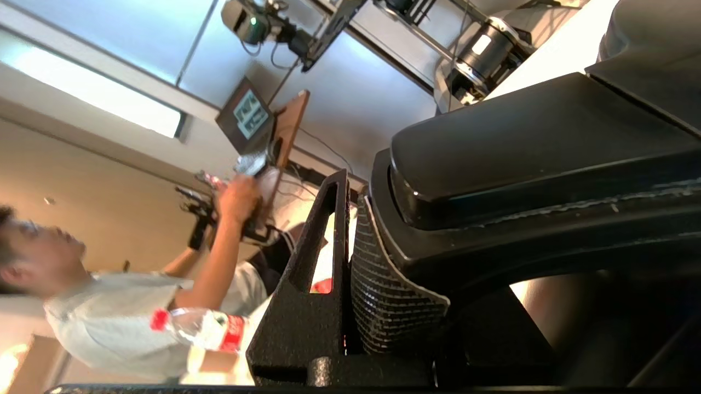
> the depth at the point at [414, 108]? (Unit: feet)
The distance between the lens and the point at [414, 108] is 5.9 feet.
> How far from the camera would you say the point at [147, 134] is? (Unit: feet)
The point at [147, 134] appears at a camera distance of 11.4 feet.
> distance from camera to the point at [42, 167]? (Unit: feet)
The camera is separated from the point at [42, 167] by 8.0 feet.
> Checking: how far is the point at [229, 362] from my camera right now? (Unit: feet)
From the lens, the point at [229, 362] is about 2.4 feet away.
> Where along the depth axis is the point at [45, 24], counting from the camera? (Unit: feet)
Relative to the camera, the point at [45, 24] sits at a depth of 4.4 feet.
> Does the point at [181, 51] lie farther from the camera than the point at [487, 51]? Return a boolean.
true
